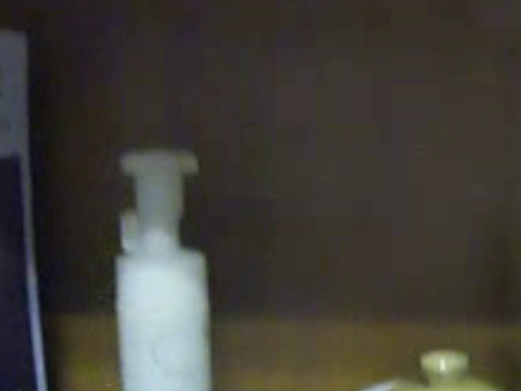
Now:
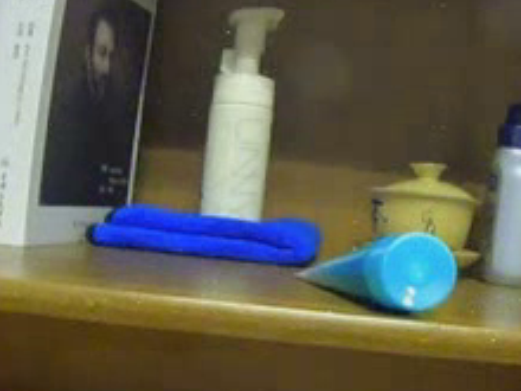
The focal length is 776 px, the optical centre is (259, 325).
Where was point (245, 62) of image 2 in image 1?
[155, 239]
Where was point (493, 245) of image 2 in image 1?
out of view
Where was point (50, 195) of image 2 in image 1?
out of view
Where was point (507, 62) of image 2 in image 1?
out of view
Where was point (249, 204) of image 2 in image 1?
out of view
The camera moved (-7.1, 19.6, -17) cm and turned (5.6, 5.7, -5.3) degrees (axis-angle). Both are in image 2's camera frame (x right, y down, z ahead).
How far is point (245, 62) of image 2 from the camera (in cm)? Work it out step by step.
Same point in image 1: (155, 239)
Lens distortion: too large to triangulate
Estimated depth: about 52.5 cm
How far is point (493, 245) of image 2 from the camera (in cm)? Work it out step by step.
Same point in image 1: out of view, so can't triangulate
Estimated depth: about 51.6 cm
